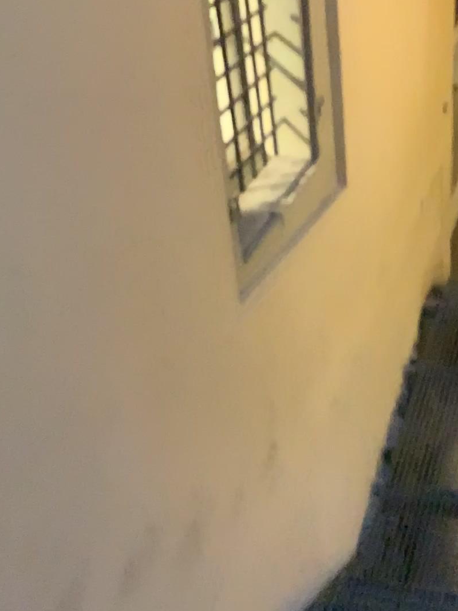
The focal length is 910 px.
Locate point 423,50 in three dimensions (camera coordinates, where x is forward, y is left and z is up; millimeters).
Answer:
(4624, -1001, 1319)

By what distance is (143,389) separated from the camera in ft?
7.10

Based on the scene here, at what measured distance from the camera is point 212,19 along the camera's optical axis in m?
3.11

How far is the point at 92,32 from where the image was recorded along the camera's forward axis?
1790 millimetres

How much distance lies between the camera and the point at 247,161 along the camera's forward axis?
3.29m

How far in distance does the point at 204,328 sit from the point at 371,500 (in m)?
2.05

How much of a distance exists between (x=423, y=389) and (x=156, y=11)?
3.16m

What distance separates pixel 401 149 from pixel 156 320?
2.63m

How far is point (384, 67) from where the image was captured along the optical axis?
4.09m

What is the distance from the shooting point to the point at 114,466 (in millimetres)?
2063

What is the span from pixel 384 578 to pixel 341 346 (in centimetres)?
96

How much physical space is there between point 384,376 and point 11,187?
10.7 feet

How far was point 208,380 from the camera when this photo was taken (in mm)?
2573

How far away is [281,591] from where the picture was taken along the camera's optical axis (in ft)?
10.8

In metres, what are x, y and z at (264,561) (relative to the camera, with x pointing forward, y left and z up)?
(3.12, -0.12, -0.87)

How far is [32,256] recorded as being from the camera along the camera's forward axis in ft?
5.50

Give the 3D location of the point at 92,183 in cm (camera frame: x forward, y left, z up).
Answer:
(185, 27, 25)
